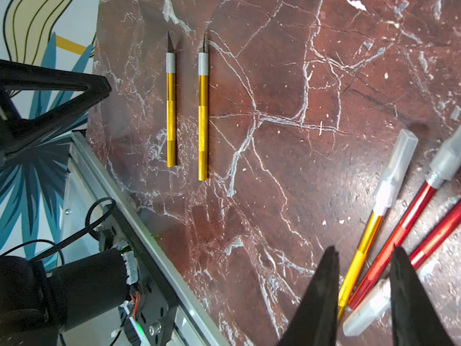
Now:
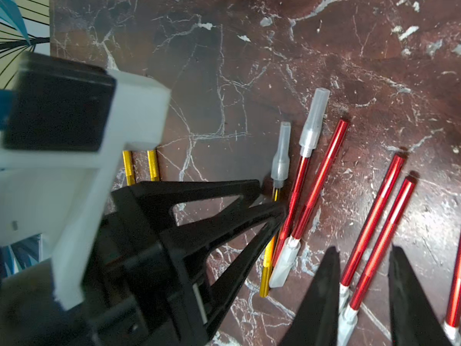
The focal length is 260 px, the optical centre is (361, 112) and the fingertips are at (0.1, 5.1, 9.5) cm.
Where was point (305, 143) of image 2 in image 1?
[437, 167]
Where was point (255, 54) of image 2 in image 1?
[371, 28]
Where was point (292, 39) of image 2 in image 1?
[439, 17]
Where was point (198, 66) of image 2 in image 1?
[280, 31]
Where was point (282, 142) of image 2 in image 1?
[399, 158]
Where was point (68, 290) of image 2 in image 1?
out of view
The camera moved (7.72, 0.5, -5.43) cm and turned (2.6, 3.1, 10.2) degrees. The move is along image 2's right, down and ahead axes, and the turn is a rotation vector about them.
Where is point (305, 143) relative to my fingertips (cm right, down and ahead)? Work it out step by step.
In image 1: (437, 167)
Lens distortion: small
Without the rotation = (437, 167) rotated by (-2.6, -3.1, -10.2) degrees = (432, 165)
Parallax in x = 432 − 305 = 127 px
Pixels from centre = 432 − 361 = 71 px
Depth = (focal length × move right − pixels from centre × move ahead) ÷ parallax = (260 × 7.72 − 71 × (-5.43)) ÷ 127 = (2007.2 − (-385.53)) ÷ 127 = 2392.73 ÷ 127 = 18.8 cm
Right of the camera ≈ -4.1 cm
Down from the camera ≈ 2.1 cm
From the fingertips = (right, down, depth) − fingertips = (-4.1, 2.1, 18.8) − (0.1, 5.1, 9.5) = (-4.2, -3.0, 9.3) cm
Between the fingers? no
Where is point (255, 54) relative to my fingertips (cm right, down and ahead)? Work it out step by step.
In image 1: (371, 28)
Lens distortion: small
Without the rotation = (371, 28) rotated by (-2.6, -3.1, -10.2) degrees = (343, 42)
Parallax in x = 343 − 255 = 88 px
Pixels from centre = 343 − 361 = -18 px
Depth = (focal length × move right − pixels from centre × move ahead) ÷ parallax = (260 × 7.72 − (-18) × (-5.43)) ÷ 88 = (2007.2 − 97.74) ÷ 88 = 1909.46 ÷ 88 = 21.7 cm
Right of the camera ≈ -8.9 cm
Down from the camera ≈ -4.5 cm
From the fingertips = (right, down, depth) − fingertips = (-8.9, -4.5, 21.7) − (0.1, 5.1, 9.5) = (-9.0, -9.6, 12.2) cm
Between the fingers? no
